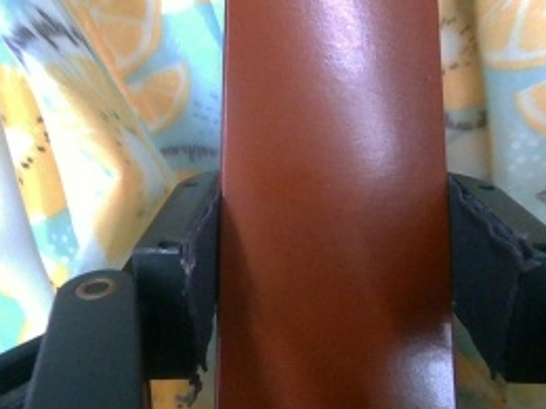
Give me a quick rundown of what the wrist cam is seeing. A glossy reddish-brown rectangular object runs down the middle of the view, with a black gripper finger on either side of it. Behind it is rumpled fabric in light blue, yellow and white, printed with citrus slices and other fruit.
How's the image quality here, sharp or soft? A bit soft and low-res
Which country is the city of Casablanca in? Morocco
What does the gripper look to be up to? It seems to be grasping an object between its two fingers.
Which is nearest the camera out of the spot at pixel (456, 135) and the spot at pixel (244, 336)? the spot at pixel (244, 336)
